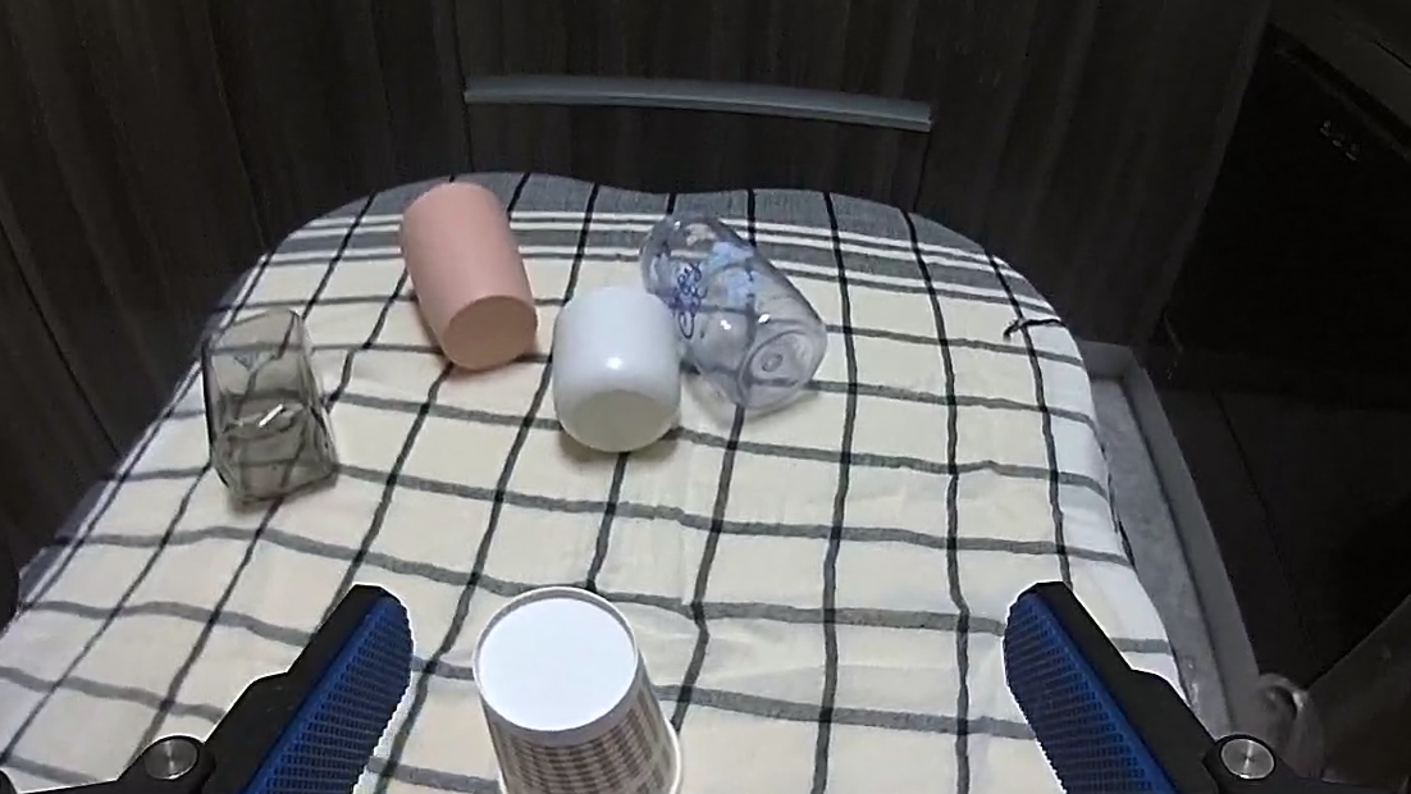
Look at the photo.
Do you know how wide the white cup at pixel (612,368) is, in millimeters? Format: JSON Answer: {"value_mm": 66}
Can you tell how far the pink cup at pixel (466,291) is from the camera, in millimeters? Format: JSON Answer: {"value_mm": 425}
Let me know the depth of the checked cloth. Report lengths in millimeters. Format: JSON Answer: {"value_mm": 386}
